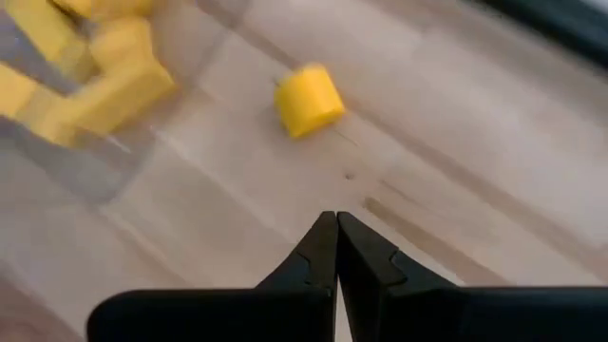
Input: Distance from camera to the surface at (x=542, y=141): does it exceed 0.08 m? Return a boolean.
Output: True
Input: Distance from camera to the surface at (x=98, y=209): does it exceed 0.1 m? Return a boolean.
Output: True
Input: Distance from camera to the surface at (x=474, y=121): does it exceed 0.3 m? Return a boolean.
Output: False
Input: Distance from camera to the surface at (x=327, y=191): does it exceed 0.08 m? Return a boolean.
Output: True
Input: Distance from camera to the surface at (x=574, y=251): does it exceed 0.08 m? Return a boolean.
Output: True
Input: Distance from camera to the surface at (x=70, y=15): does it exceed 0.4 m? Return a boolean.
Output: False
